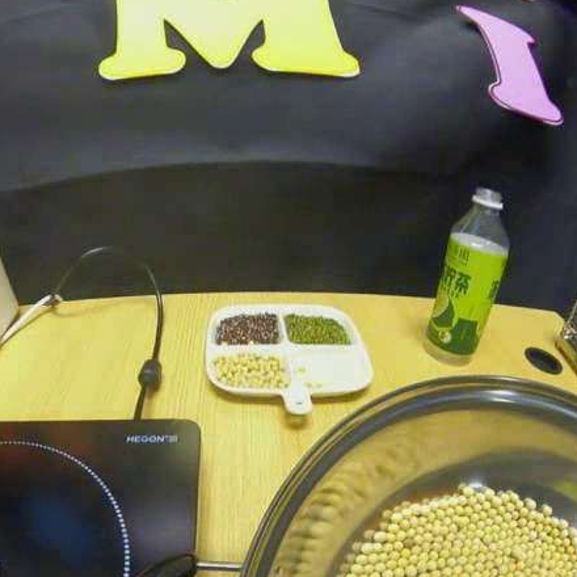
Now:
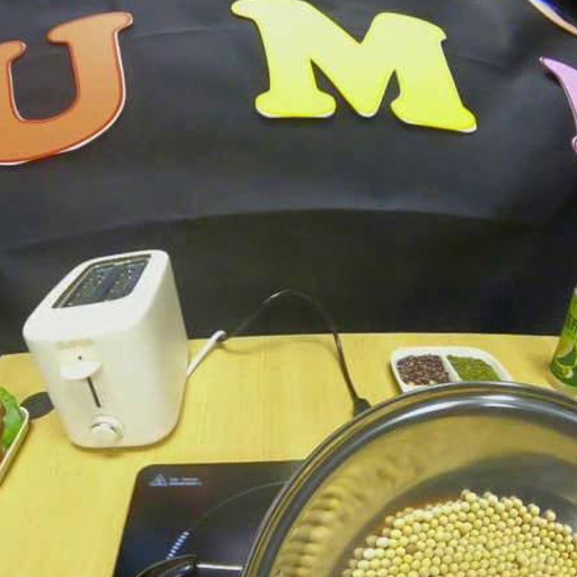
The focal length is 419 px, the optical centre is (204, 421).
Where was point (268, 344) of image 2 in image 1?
[97, 306]
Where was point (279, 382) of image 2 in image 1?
[89, 343]
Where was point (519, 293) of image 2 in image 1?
[416, 252]
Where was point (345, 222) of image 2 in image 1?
[190, 177]
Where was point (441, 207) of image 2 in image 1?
[307, 157]
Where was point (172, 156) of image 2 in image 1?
[16, 128]
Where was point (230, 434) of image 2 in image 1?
[11, 397]
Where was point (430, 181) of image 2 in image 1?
[294, 129]
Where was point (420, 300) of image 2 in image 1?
[284, 260]
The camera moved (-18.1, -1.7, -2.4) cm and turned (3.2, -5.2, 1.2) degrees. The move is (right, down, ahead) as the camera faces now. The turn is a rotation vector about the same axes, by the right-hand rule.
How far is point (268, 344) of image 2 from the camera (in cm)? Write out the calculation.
Same point in image 1: (97, 306)
Lens distortion: too large to triangulate
Depth ~ 56.2 cm
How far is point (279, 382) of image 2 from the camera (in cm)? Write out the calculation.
Same point in image 1: (89, 343)
Lens distortion: too large to triangulate
Depth ~ 48.8 cm
